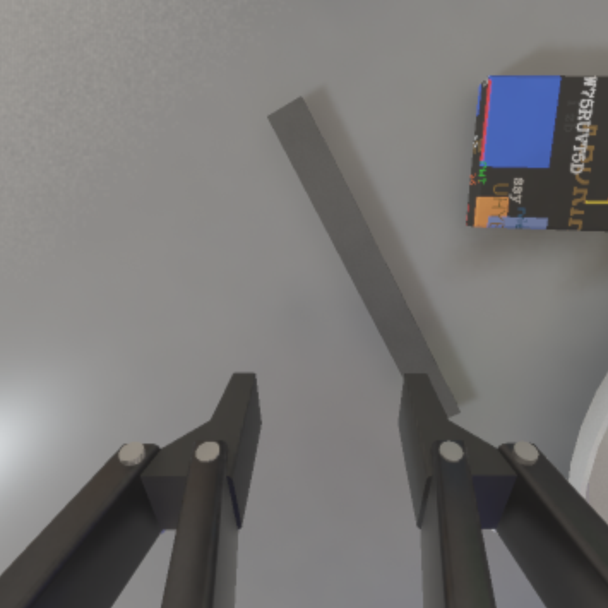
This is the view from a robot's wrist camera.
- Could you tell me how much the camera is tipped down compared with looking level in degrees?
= 74
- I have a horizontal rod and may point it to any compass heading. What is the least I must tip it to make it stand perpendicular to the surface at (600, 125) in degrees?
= 90
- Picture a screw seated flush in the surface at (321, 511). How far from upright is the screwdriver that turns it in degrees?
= 0
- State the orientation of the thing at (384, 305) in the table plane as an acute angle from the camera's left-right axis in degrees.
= 61
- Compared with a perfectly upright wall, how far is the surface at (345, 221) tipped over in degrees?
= 90
